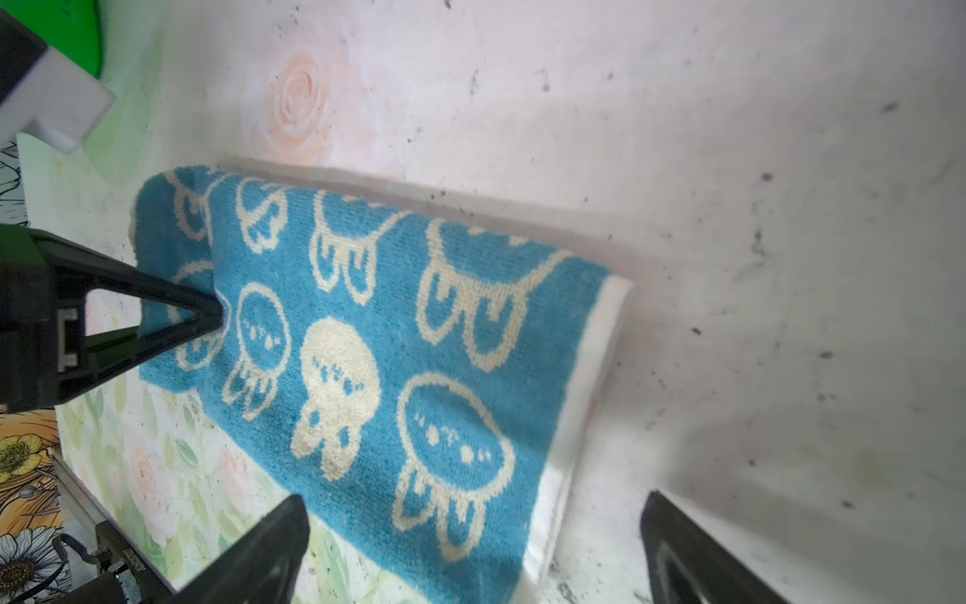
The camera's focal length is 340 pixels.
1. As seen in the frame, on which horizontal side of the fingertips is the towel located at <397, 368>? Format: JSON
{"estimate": "left"}
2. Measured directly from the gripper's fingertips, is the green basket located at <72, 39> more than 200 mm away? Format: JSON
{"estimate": true}
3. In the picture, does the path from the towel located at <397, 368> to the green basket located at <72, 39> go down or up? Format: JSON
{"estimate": "up"}
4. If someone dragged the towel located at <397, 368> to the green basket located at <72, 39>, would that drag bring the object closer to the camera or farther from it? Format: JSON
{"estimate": "farther"}
